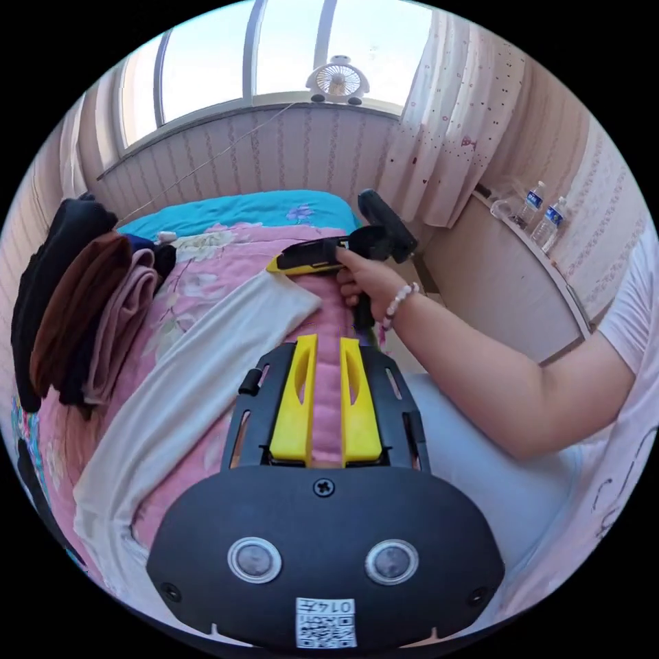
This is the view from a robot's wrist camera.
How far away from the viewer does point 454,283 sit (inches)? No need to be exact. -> 46
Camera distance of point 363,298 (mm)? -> 283
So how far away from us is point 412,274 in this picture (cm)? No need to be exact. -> 139
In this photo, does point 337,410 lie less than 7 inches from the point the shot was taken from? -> nope
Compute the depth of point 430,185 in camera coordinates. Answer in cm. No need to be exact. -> 85
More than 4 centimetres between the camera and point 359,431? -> yep
